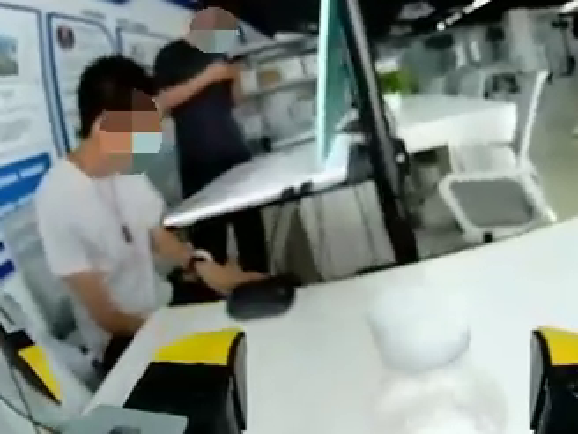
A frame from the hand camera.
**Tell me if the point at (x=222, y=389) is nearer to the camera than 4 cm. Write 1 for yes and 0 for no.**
0

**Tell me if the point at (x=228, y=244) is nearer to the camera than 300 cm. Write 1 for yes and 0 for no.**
1

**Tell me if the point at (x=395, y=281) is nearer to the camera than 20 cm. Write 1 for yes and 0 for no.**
0

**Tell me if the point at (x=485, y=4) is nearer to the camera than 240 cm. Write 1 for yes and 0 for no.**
0

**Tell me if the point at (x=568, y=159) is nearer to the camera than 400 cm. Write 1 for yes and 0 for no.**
1

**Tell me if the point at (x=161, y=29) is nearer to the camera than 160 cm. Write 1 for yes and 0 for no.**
0

